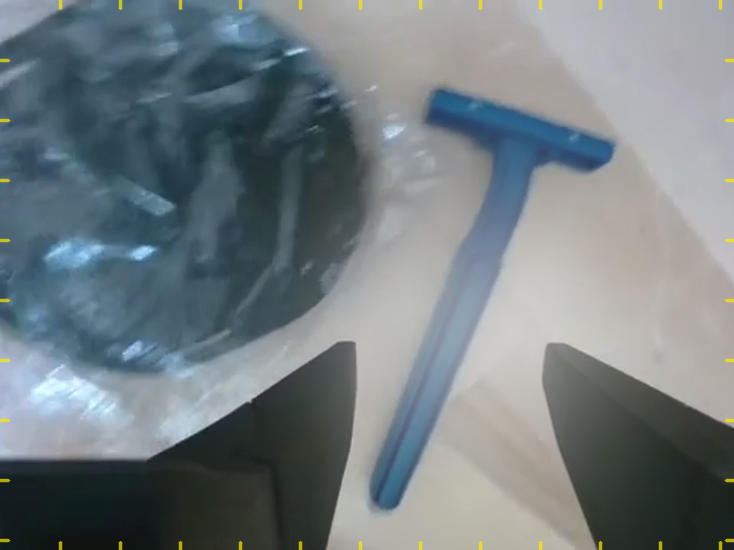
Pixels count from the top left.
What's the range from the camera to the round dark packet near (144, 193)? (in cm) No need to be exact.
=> About 11 centimetres.
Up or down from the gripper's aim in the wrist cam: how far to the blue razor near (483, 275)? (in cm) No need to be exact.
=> 2 centimetres up.
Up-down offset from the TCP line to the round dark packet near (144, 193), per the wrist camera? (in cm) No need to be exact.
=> 4 centimetres up.
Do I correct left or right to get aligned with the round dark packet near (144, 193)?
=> Left.
